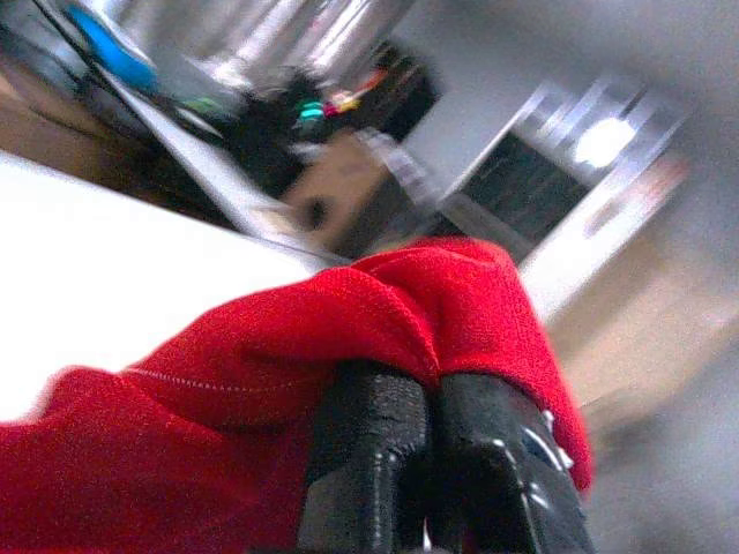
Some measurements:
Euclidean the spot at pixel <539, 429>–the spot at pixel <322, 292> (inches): 1.5
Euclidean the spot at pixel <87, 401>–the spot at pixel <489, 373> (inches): 2.9
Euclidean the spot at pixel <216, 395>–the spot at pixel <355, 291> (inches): 1.3
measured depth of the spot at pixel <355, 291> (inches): 3.0
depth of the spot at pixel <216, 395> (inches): 3.3
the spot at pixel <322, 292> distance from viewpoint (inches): 3.1
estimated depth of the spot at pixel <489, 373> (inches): 2.7
